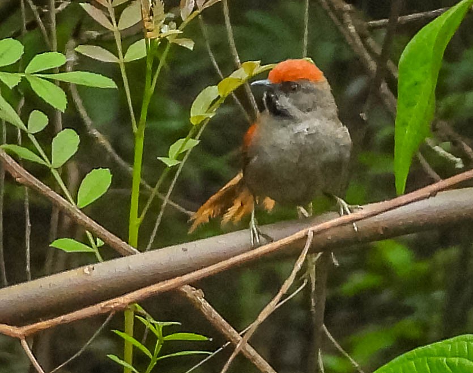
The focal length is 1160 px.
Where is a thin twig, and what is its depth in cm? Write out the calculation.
Location: (101, 137)
Edge pixels: (65, 52), (188, 215)
Size in the image = √((188 − 65)² + (215 − 52)²) = 204 px
Physical size ≈ 7.9 cm
Distance from the camera = focal length × physical size / size in the image = 1160 × 7.9 / 204 = 44.9 cm
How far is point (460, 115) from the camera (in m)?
0.517
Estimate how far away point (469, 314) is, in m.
0.525
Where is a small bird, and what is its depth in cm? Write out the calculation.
Location: (286, 149)
Edge pixels: (252, 244), (327, 81)
Size in the image = √((327 − 252)² + (244 − 81)²) = 179 px
Physical size ≈ 6.8 cm
Distance from the camera = focal length × physical size / size in the image = 1160 × 6.8 / 179 = 44.1 cm
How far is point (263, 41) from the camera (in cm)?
53.0
